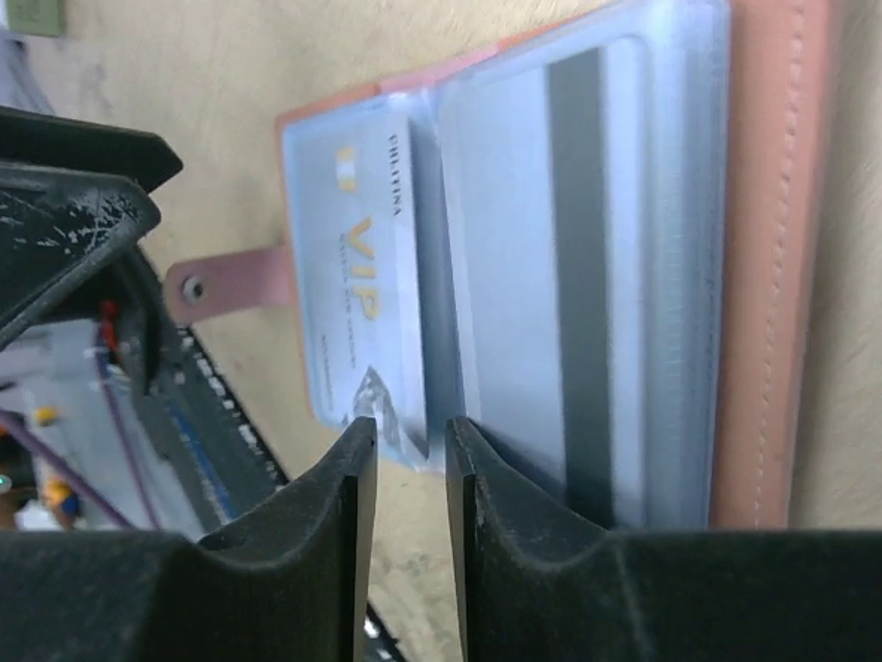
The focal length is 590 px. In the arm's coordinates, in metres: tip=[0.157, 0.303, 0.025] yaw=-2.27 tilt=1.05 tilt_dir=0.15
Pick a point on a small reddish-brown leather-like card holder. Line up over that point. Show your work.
Small reddish-brown leather-like card holder: pixel (778, 298)
Where the gripper would land: (422, 424)
Gap right in the picture ~ 0.076 m
Gap up in the picture ~ 0.042 m
Picture right, in the arm's axes = (cos(yaw), sin(yaw)) = (cos(-2.27), sin(-2.27)) = (-0.644, -0.765)
Picture up, in the arm's axes = (-sin(yaw), cos(yaw)) = (0.765, -0.644)
Move = gap right * picture right + gap up * picture up = 0.076 * (-0.644, -0.765) + 0.042 * (0.765, -0.644) = (-0.017, -0.085) m
New position = tip + move = (0.157, 0.303) + (-0.017, -0.085) = (0.140, 0.218) m
Length of the move = sqrt((-0.017)**2 + (-0.085)**2) = 0.087 m
Lined up to begin with (within 0.02 m)? 0.087 >= 0.02, so no
